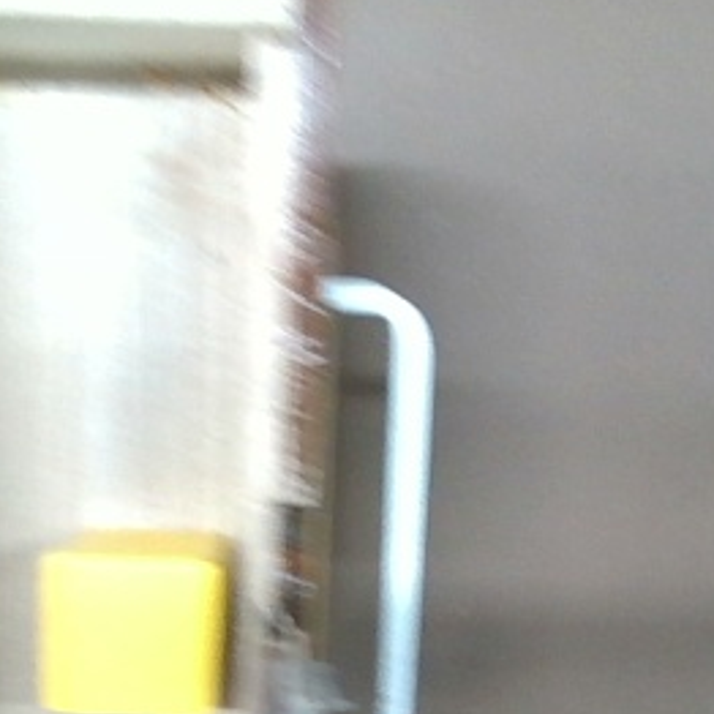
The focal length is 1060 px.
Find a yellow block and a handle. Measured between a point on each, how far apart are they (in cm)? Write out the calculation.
Yellow block: at (134, 600), depth ≈ 31.2 cm
Handle: at (352, 295), depth ≈ 35.2 cm
Difference across the image ≈ 11.8 cm
Depth difference = 35.2 - 31.2 = 4.0 cm
Total distance = √(difference across the image² + depth difference²) = √(11.8² + 4.0²) = 12.5 cm
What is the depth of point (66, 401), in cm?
35.2
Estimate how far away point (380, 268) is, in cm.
46.4
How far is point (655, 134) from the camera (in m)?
0.453
